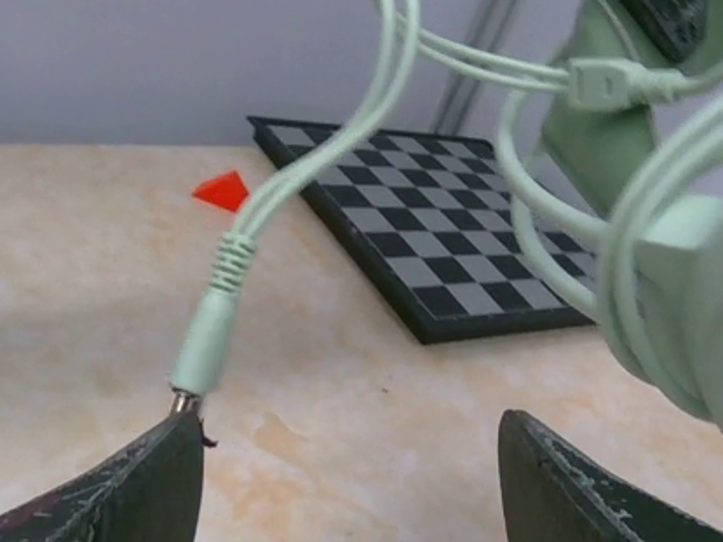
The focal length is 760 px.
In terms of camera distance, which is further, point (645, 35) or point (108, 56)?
point (108, 56)

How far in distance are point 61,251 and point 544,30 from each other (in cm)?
58.8

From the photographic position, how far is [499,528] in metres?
0.419

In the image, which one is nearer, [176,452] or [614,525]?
[614,525]

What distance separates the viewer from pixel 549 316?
0.606 metres

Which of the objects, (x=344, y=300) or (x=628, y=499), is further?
(x=344, y=300)

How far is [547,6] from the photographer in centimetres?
83.6

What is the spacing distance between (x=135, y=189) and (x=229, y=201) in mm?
72

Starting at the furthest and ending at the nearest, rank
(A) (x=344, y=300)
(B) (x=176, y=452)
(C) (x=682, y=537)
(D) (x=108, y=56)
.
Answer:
1. (D) (x=108, y=56)
2. (A) (x=344, y=300)
3. (B) (x=176, y=452)
4. (C) (x=682, y=537)

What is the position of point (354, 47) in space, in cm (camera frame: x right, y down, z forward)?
(-0.7, -22.4, 78.0)

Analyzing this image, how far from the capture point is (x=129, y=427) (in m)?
0.391

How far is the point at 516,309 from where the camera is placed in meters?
0.592

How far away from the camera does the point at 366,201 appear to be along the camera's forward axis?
2.153ft

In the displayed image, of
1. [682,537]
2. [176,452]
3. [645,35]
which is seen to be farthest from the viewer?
[645,35]

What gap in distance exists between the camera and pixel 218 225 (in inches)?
22.83

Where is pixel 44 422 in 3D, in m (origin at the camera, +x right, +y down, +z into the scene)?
(-0.158, 0.076, 0.373)

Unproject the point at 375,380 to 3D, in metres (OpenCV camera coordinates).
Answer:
(0.009, 0.072, 0.491)

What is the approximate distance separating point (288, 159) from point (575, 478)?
601mm

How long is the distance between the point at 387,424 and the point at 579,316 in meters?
0.246

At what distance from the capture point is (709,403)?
0.491 feet

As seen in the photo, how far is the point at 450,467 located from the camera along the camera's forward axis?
1.470ft

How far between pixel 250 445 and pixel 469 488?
133 mm

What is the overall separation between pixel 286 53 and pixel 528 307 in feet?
1.122
